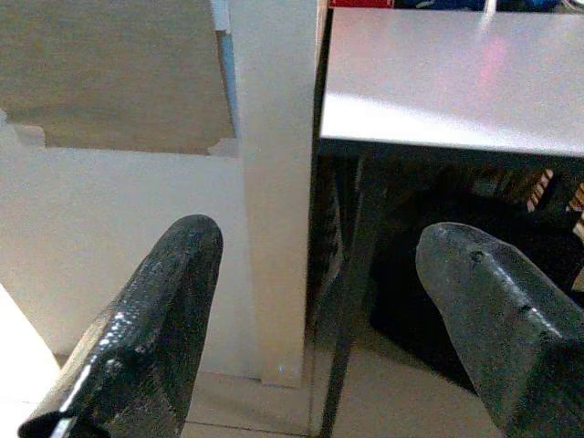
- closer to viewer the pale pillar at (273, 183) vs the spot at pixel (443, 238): spot at pixel (443, 238)
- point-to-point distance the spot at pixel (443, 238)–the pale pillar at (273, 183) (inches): 16.0
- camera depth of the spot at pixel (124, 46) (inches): 15.4
